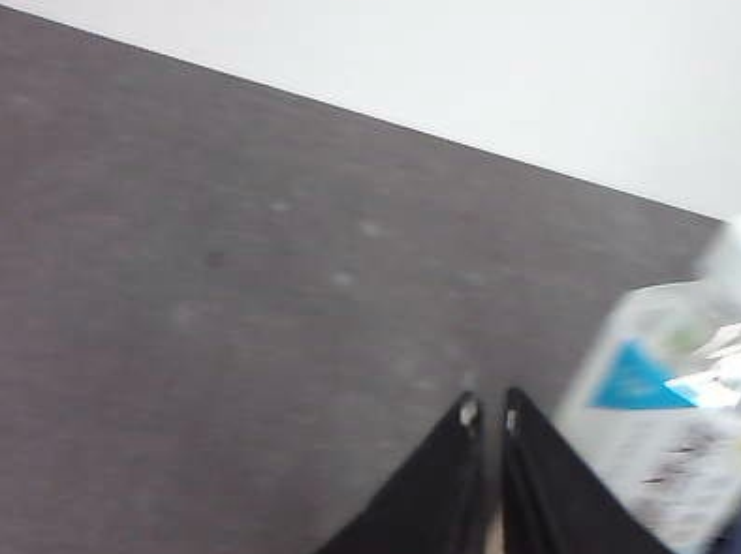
Q1. Seen from the wrist camera, if the arm fetches the bottle at (681, 402) and brings it back to the gripper's starting point, is the trip back a move to the left?
A1. yes

Q2. Would the centre of the photo get closer to the bottle at (681, 402) if the bottle at (681, 402) were nudged slightly leftward?
A2. yes

